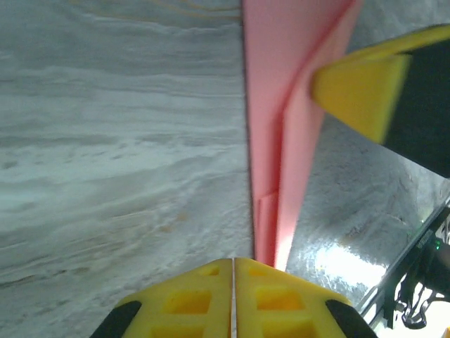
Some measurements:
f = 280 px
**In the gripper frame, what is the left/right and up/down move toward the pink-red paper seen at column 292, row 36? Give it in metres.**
right by 0.029, up by 0.072

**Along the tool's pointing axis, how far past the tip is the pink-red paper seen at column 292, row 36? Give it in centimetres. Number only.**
7.7

